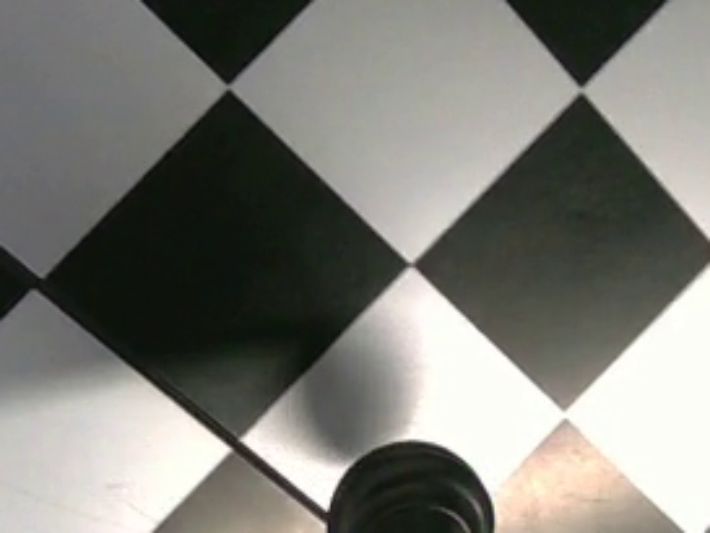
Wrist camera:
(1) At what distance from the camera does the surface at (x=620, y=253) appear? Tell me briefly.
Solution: Roughly 13.6 cm.
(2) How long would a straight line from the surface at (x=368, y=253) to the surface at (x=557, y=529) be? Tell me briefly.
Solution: Just about 5.0 cm.
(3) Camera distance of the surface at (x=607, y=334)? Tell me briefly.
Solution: Close to 13.9 cm.
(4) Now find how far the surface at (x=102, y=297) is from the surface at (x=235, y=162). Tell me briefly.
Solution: About 2.3 cm apart.
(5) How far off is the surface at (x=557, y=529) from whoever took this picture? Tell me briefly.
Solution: Maybe 14.4 cm.
